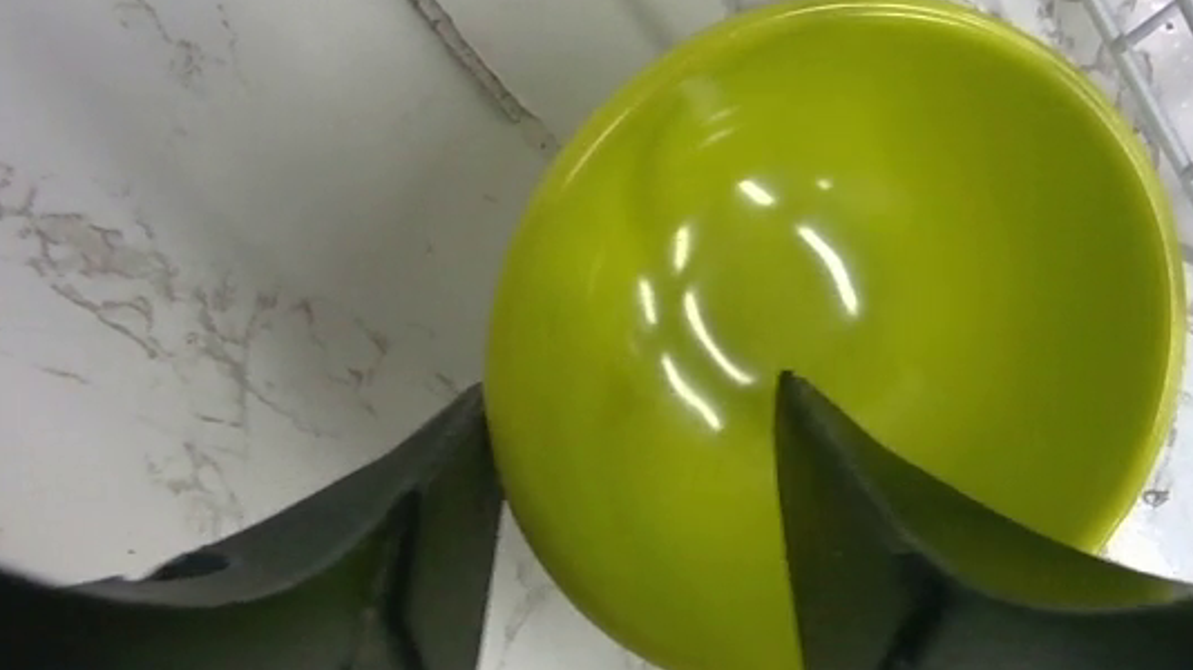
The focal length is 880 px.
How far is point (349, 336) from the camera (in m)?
0.178
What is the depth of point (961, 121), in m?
0.144
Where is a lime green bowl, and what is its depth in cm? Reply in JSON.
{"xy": [883, 286], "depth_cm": 17.0}
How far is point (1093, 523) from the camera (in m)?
0.142
